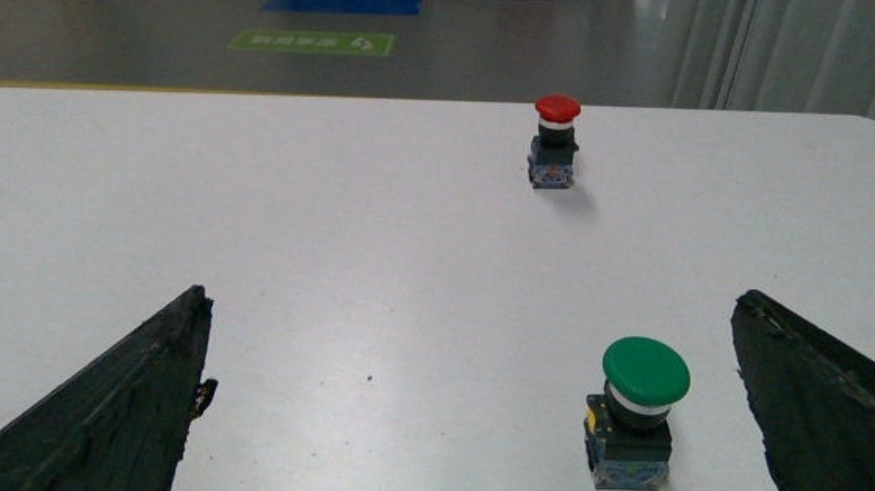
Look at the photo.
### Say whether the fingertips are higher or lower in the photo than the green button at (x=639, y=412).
higher

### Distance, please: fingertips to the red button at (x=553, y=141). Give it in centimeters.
43.2 centimeters

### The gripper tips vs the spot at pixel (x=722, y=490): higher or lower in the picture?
higher

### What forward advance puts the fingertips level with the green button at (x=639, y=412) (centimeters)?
10.2 centimeters

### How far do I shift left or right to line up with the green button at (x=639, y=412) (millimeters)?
90 millimeters to the right

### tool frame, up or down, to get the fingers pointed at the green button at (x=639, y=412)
down

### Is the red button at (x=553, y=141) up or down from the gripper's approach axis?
down

